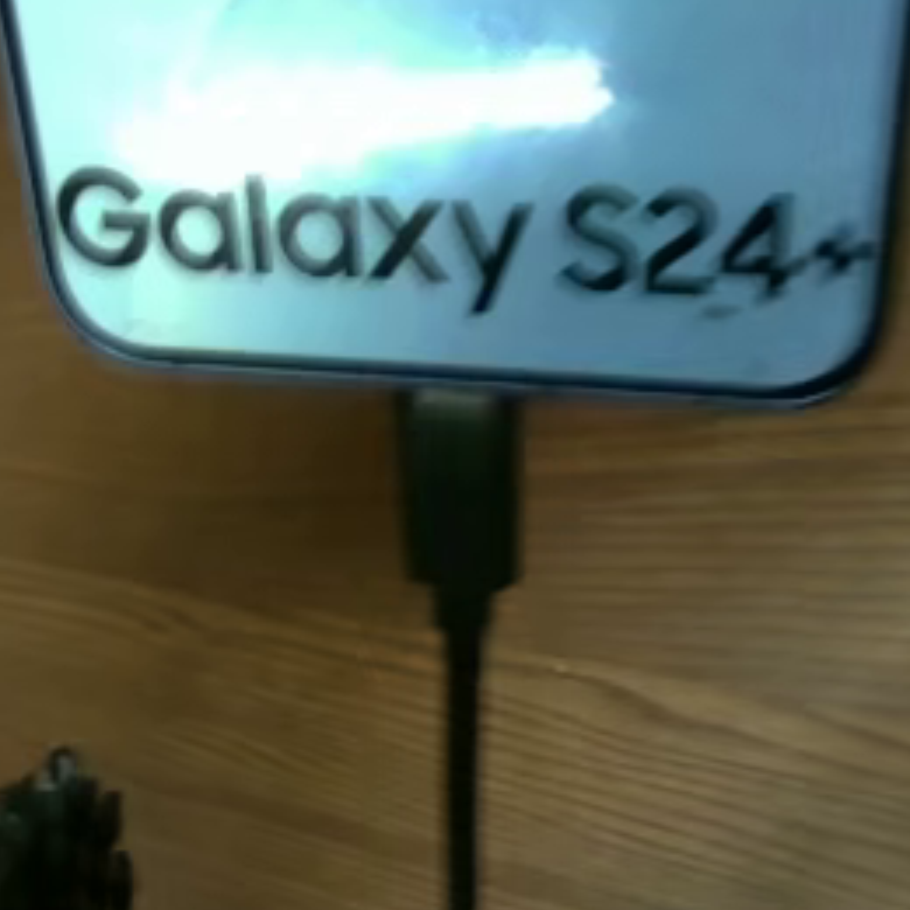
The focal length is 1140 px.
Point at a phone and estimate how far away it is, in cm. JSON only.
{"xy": [460, 43], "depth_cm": 8.8}
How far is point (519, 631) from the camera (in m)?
0.41
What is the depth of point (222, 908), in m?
0.44
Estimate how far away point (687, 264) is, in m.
0.09
